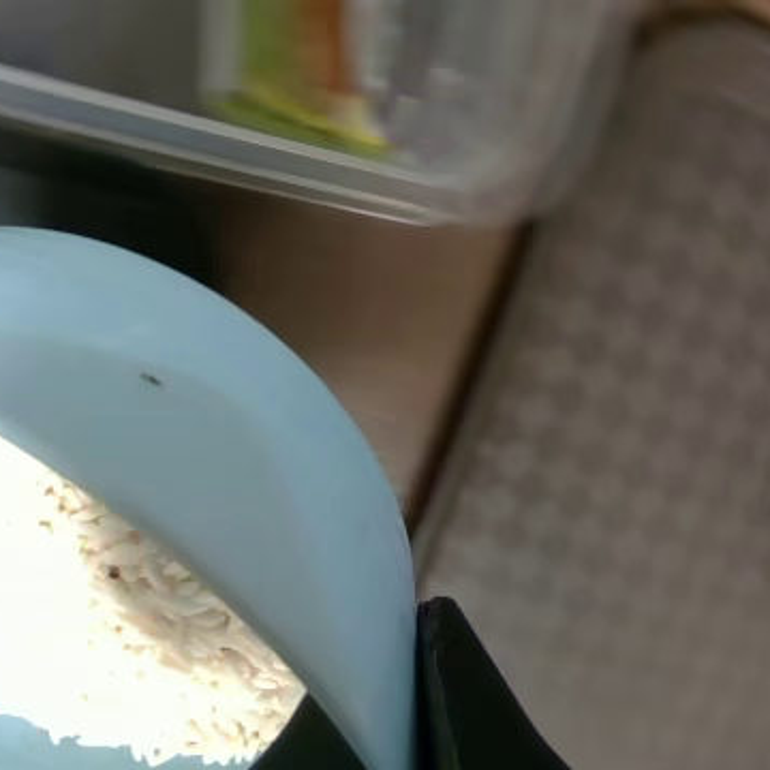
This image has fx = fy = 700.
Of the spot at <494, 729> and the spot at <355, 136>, the spot at <355, 136> is lower.
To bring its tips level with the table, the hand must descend 14 cm.
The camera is 22 cm above the table.
